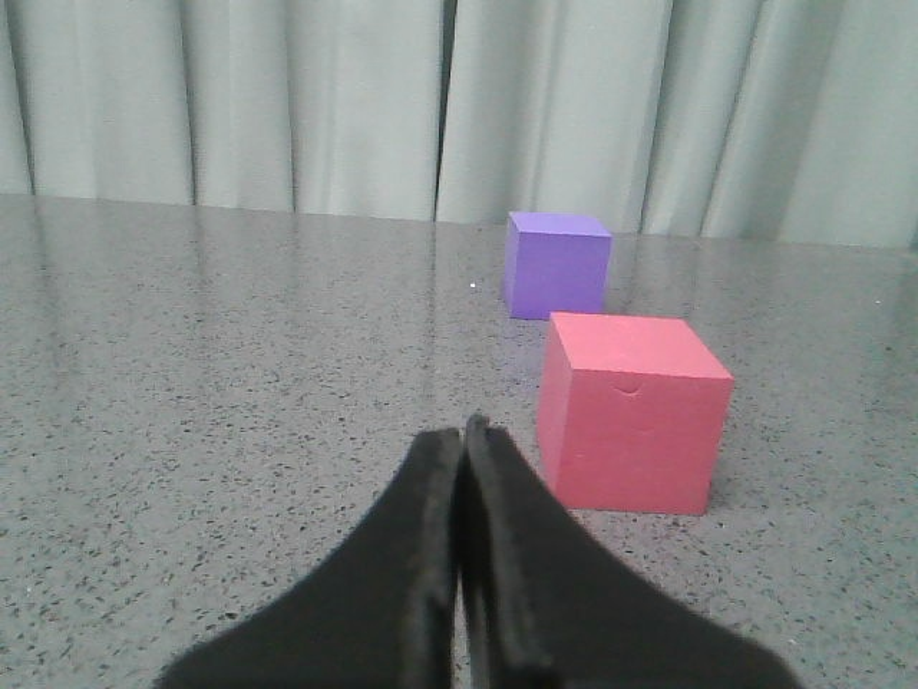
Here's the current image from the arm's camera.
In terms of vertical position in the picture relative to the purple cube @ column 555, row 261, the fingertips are further down.
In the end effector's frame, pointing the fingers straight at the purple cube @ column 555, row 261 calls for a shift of 67 millimeters right and 56 millimeters down.
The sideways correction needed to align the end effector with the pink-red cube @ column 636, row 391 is 68 millimeters right.
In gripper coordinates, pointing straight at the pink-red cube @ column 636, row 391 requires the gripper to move down.
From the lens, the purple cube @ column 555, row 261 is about 460 millimeters away.
